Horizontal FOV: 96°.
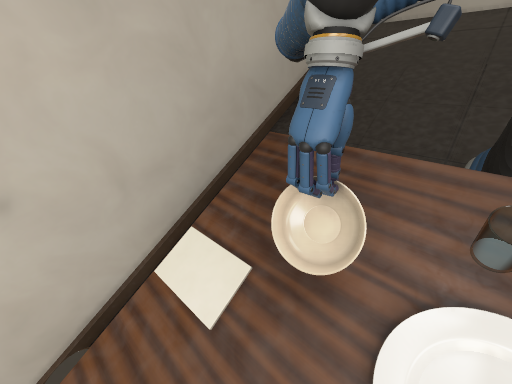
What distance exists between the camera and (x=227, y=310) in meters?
0.456

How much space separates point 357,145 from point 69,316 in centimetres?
206.8

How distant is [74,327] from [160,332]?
131.9cm

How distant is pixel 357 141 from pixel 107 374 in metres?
1.713

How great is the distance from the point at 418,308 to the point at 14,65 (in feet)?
4.715

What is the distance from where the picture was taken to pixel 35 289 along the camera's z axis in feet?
3.748

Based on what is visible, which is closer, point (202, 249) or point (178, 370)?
point (178, 370)

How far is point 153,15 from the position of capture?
3.816ft

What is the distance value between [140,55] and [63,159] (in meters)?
0.633

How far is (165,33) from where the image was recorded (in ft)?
4.034

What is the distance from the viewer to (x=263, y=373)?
37.5 centimetres

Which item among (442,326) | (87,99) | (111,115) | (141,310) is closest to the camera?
(442,326)

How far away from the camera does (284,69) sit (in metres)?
2.032

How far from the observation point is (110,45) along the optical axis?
1.071 m

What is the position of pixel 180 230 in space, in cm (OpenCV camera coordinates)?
(-54.4, 27.7, 166.0)

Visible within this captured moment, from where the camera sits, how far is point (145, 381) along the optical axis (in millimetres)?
431

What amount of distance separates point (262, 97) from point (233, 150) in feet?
1.700

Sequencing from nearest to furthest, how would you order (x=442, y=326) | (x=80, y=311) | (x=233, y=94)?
1. (x=442, y=326)
2. (x=80, y=311)
3. (x=233, y=94)

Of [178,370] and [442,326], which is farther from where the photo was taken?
[178,370]

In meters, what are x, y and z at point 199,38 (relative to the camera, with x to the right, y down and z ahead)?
(-0.338, -0.917, 1.376)

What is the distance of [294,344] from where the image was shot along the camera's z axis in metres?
0.384

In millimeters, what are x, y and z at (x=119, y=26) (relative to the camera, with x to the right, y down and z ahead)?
(-637, -772, 1075)

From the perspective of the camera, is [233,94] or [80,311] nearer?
[80,311]
